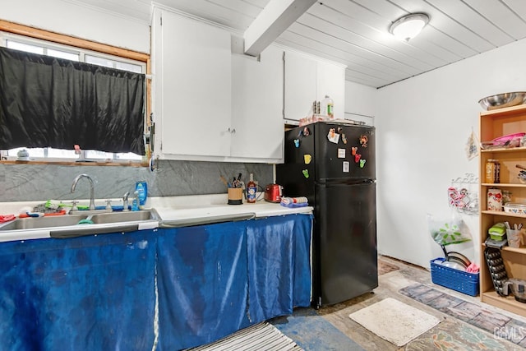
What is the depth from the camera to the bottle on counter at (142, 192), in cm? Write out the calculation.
Edge pixels: (141, 180), (141, 208)
True size parallel to the image plane ≈ 22.9 cm
Size in the image = 208 - 180 = 28 px
Focal length ≈ 240 px
Distance = focal length × true size / size in the image = 240 × 22.9 / 28 = 196.3 cm
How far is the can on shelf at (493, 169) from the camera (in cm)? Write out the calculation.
Edge pixels: (492, 159), (491, 183)
True size parallel to the image plane ≈ 24.3 cm
Size in the image = √((492 - 491)² + (183 - 159)²) = 24 px
Distance = focal length × true size / size in the image = 240 × 24.3 / 24 = 243.0 cm
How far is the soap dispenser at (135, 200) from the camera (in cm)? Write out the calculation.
Edge pixels: (134, 191), (136, 211)
True size parallel to the image plane ≈ 16.6 cm
Size in the image = √((136 - 134)² + (211 - 191)²) = 20 px
Distance = focal length × true size / size in the image = 240 × 16.6 / 20 = 199.2 cm
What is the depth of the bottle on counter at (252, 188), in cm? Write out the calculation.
Edge pixels: (251, 173), (251, 203)
True size parallel to the image plane ≈ 31.0 cm
Size in the image = 203 - 173 = 30 px
Distance = focal length × true size / size in the image = 240 × 31.0 / 30 = 248.0 cm
